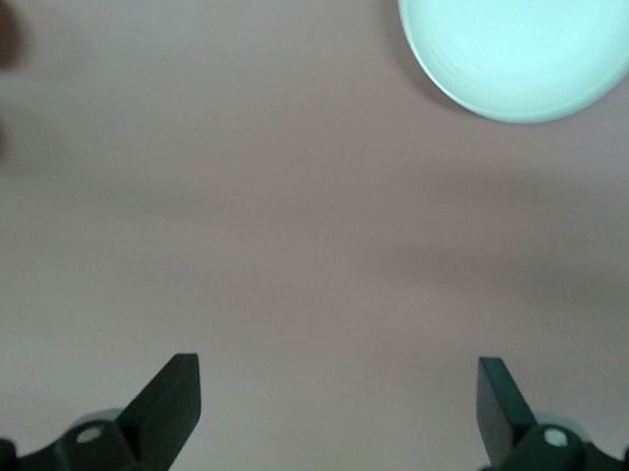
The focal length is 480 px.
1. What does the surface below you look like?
A plain, pale greyish surface
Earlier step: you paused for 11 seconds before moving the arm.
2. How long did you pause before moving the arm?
11 seconds
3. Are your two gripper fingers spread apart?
Yes, they are apart
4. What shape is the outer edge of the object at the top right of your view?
Round
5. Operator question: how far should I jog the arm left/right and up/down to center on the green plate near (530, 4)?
Shift 15.8 cm to the right and 20.3 cm up.
